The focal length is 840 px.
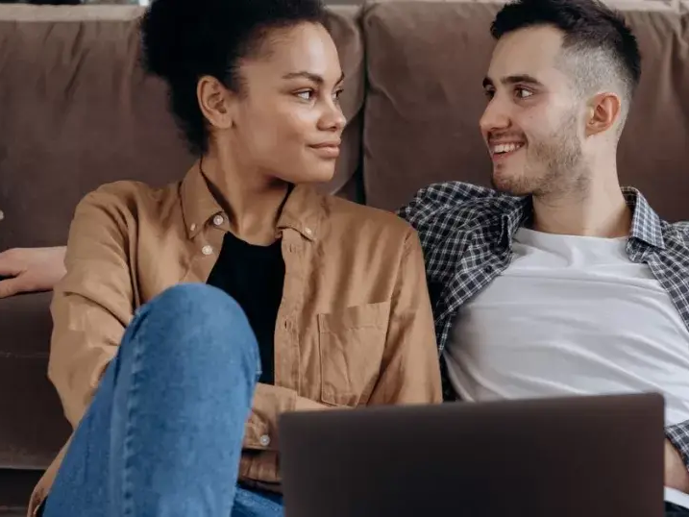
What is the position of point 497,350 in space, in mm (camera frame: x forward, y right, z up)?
(1090, 199, -120)

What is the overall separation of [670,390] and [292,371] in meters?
0.48

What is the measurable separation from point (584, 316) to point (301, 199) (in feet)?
1.31

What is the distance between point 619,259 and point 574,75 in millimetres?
265

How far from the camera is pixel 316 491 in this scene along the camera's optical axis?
0.66m

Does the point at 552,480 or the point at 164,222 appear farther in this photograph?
the point at 164,222

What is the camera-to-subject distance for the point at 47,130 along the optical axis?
5.19 feet

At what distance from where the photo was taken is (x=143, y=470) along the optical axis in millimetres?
696

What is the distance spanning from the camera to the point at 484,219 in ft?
3.98

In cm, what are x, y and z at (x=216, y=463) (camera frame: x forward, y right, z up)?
(72, -11, -17)

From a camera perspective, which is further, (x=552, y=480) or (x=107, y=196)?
(x=107, y=196)

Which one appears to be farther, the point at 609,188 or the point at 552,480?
the point at 609,188

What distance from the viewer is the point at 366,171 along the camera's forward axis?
158cm

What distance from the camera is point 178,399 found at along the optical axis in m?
0.71

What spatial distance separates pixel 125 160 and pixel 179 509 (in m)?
1.00

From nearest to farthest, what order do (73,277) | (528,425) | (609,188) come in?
(528,425), (73,277), (609,188)

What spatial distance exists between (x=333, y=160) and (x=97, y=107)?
2.19 ft

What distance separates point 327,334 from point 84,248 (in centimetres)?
31

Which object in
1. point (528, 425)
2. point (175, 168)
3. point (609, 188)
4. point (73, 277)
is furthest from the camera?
point (175, 168)

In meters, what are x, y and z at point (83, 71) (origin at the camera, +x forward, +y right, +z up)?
(1.60, -0.48, 0.35)

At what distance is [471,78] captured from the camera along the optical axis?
1522mm

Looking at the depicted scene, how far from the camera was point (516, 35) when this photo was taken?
1188 mm

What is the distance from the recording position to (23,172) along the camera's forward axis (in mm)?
1579
